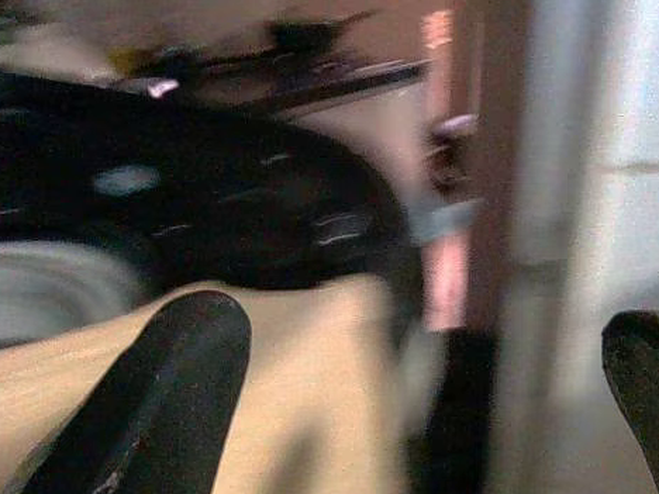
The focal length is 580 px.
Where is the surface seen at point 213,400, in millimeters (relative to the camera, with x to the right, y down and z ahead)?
(-18, 23, 88)

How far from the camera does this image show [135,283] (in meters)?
0.395

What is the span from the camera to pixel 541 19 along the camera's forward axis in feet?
1.028

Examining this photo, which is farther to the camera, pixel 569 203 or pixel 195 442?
pixel 569 203

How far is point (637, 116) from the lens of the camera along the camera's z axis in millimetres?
307

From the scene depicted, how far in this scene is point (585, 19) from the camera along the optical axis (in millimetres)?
302

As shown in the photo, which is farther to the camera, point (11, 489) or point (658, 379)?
point (658, 379)

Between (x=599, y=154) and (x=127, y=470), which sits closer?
(x=127, y=470)

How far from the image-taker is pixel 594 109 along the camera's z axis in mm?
316

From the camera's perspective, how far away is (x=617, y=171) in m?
0.323

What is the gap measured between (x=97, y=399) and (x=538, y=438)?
1.381 ft

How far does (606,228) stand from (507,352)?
0.122 metres

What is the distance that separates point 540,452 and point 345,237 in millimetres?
261

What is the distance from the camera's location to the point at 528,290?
37.6 cm

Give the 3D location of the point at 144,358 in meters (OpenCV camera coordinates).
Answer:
(-0.024, 0.015, 0.077)

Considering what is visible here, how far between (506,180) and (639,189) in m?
0.089

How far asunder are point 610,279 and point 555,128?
102mm

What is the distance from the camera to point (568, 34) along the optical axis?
0.309m

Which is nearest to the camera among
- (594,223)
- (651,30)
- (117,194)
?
(651,30)

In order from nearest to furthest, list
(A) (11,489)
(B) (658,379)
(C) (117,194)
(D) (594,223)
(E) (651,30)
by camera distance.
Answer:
1. (A) (11,489)
2. (B) (658,379)
3. (E) (651,30)
4. (D) (594,223)
5. (C) (117,194)

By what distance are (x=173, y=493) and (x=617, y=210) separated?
0.326 m

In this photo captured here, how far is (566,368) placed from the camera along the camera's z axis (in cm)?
38.8

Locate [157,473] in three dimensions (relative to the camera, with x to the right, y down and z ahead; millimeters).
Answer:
(-20, 27, 68)
